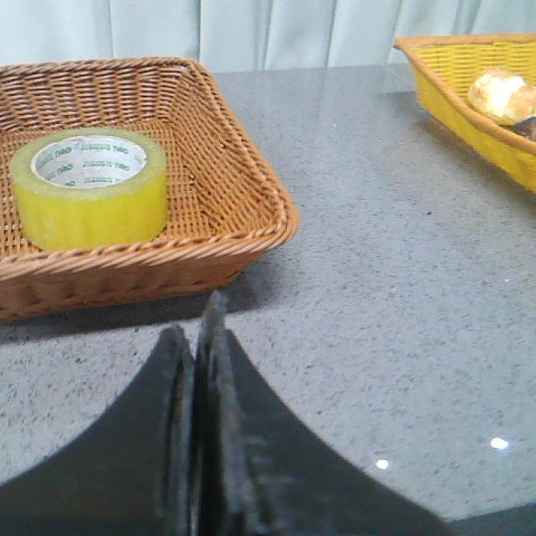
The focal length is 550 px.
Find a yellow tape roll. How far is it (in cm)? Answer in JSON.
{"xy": [76, 168], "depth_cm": 43.6}
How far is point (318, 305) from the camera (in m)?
0.370
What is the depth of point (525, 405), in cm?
30.5
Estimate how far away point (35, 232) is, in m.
0.382
